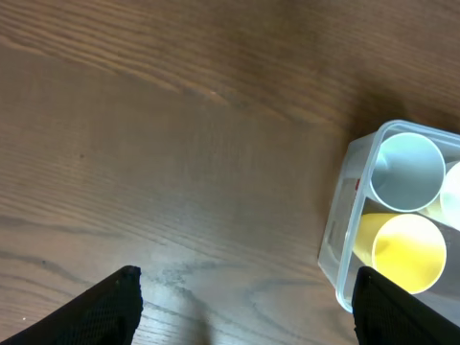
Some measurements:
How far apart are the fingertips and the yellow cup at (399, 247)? 28.9 centimeters
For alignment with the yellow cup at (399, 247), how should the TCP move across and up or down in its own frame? right by 16.6 centimeters, down by 14.3 centimeters
